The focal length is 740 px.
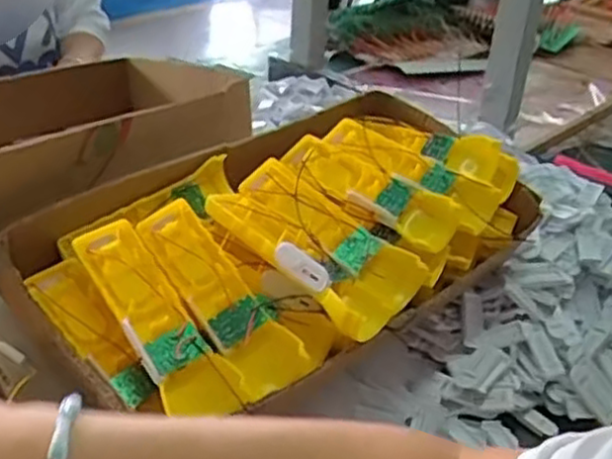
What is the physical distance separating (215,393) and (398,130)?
1.159 feet

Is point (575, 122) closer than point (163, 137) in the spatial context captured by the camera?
No

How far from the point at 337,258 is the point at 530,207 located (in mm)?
225

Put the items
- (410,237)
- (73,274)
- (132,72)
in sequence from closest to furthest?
1. (73,274)
2. (410,237)
3. (132,72)

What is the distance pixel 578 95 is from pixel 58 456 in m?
1.45

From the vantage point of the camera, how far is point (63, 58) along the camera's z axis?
130.8 cm

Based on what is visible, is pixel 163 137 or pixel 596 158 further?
pixel 596 158

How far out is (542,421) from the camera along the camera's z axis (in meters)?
0.66

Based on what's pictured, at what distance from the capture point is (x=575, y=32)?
6.606ft

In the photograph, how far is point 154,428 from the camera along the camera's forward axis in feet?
1.21

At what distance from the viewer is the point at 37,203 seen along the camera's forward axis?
2.030 ft

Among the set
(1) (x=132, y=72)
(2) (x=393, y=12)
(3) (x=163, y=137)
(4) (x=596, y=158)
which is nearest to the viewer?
(3) (x=163, y=137)

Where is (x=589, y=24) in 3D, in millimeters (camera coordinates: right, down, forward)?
(813, -587, 2137)

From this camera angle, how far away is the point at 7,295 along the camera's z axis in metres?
0.55

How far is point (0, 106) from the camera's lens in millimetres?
790

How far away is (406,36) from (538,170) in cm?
74.7

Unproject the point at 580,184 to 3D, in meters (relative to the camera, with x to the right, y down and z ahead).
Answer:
(0.327, -0.054, 0.888)

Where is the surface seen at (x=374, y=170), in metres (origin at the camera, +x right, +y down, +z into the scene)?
(0.060, -0.052, 0.653)

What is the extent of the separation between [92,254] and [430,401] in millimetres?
310

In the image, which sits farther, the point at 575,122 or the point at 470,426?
the point at 575,122

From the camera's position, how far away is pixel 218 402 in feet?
1.54

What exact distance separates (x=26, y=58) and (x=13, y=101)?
1.847 ft

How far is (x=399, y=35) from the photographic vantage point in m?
1.52
